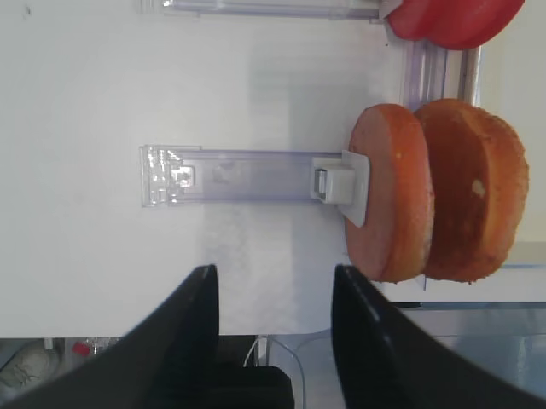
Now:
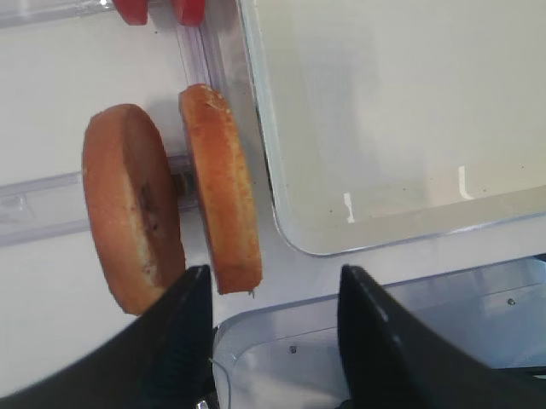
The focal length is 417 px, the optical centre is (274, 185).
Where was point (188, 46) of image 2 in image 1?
[411, 61]
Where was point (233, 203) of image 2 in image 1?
[513, 205]
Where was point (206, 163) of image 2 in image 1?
[499, 168]
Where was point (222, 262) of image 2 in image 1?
[483, 252]
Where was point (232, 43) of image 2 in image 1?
[448, 66]
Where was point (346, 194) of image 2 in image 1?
hidden
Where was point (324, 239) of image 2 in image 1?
hidden
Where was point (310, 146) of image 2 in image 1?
hidden
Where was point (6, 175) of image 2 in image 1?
[230, 141]
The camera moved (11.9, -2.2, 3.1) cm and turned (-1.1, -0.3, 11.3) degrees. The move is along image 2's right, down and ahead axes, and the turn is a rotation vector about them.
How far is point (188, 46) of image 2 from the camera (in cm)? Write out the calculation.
In image 1: (411, 61)
Lens distortion: small
Corrected for the turn = (411, 61) rotated by (1.1, 0.3, -11.3) degrees = (386, 27)
Shift in x = 386 - 188 = 198 px
Pixels from centre = 386 - 274 = 112 px
Depth = (focal length × move right - pixels from centre × move ahead) / shift = (417 × 11.9 - 112 × 3.1) / 198 = (4962.3 - 347.2) / 198 = 4615.1 / 198 = 23.3 cm
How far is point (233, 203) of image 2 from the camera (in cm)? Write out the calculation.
In image 1: (513, 205)
Lens distortion: small
Corrected for the turn = (513, 205) rotated by (1.1, 0.3, -11.3) degrees = (514, 150)
Shift in x = 514 - 233 = 281 px
Pixels from centre = 514 - 274 = 240 px
Depth = (focal length × move right - pixels from centre × move ahead) / shift = (417 × 11.9 - 240 × 3.1) / 281 = (4962.3 - 744) / 281 = 4218.3 / 281 = 15.0 cm
